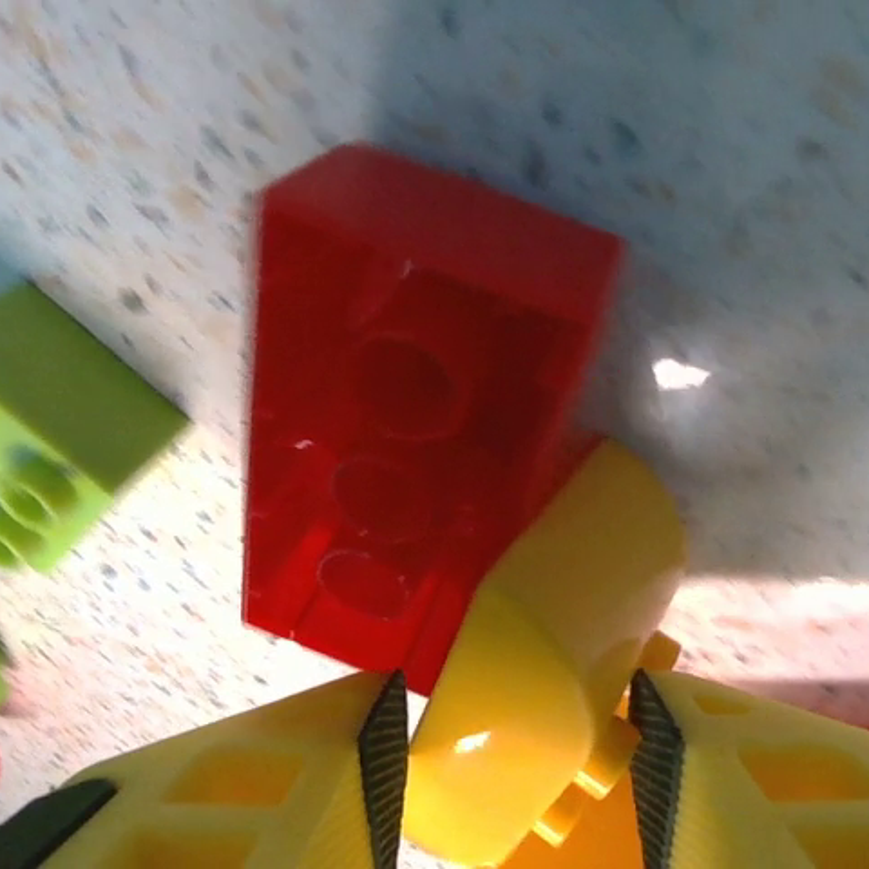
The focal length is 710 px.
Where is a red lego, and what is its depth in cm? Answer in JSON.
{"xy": [429, 306], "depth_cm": 6.4}
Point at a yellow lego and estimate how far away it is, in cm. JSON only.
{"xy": [518, 743], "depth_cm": 8.2}
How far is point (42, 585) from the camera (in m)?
0.156
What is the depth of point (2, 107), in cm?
8.8
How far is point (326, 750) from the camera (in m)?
0.068
